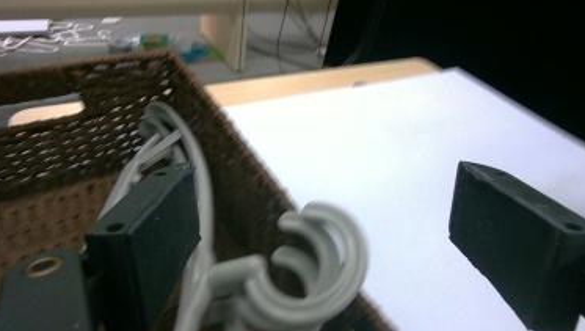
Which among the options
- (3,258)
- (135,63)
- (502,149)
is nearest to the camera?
(3,258)

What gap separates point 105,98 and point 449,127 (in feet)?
1.611

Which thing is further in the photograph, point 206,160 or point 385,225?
point 385,225

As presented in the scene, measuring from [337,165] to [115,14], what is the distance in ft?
4.624

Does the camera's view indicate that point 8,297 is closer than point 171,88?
Yes

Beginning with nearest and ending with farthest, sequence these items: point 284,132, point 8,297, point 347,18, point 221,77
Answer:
point 8,297 < point 284,132 < point 347,18 < point 221,77

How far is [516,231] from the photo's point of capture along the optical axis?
0.075 meters

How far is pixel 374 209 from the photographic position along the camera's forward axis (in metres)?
0.389

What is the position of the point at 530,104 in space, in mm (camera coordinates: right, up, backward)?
(743, 191, -1035)

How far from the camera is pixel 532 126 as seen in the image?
604mm

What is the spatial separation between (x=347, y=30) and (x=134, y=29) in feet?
4.416

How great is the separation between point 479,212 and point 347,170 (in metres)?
0.345

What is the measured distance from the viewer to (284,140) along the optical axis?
45.4 centimetres

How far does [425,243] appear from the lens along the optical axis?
0.364 metres

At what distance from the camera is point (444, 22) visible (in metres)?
1.257

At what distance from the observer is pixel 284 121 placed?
0.485m

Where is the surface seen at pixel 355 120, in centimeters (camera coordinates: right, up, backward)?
(9.7, 7.0, -52.2)

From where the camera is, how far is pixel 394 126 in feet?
1.725

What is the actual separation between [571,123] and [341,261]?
1099 mm

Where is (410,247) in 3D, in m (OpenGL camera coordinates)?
(0.124, -0.086, -0.357)

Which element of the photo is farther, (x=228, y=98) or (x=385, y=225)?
(x=228, y=98)

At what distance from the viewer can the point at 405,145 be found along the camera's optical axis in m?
0.495

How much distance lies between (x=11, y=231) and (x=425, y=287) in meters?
0.373
